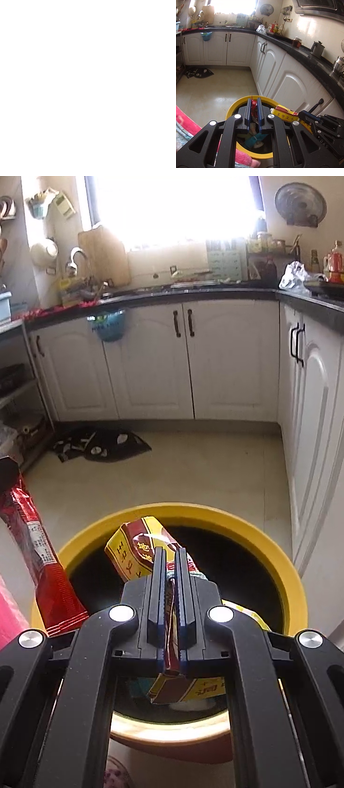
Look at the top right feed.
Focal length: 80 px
Input: closer one? the yellow-rimmed trash bin at column 232, row 109 / the crinkled red wrapper at column 254, row 109
Tell me briefly.
Output: That would be the crinkled red wrapper.
Input: which is nearer, point column 261, row 146 or point column 231, row 75
Tell me briefly.
Output: Point column 261, row 146, by the look of it.
Input: 200 cm: is point column 211, row 93 farther than that from the camera? Reply YES or NO.
Output: NO
Input: Point column 274, row 30 is how far from the camera? Tell me briefly.
Output: Approximately 118 cm.
Input: Please estimate how far point column 244, row 81 lies from the teal packet at column 253, row 140. Tell me briefly.
Output: Around 98 cm.
